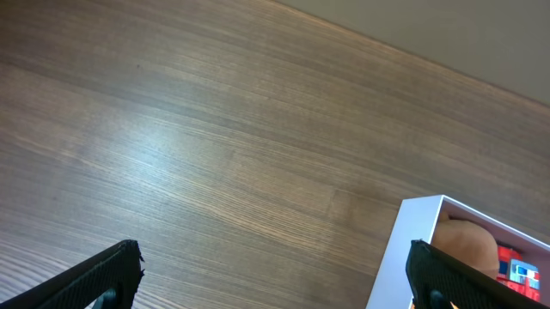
The depth of the brown plush is 34.9cm.
The left-right offset of the brown plush with respect to the end effector is 23.5cm right.
